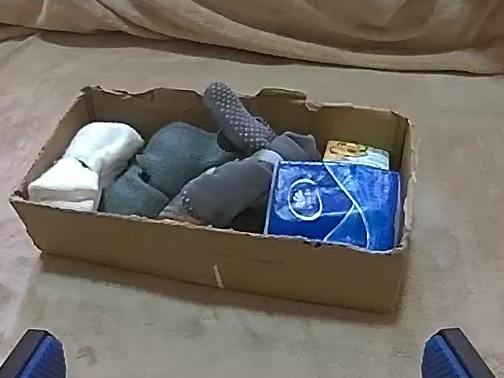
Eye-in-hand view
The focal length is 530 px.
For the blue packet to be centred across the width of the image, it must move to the left.
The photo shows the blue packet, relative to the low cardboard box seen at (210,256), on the right.
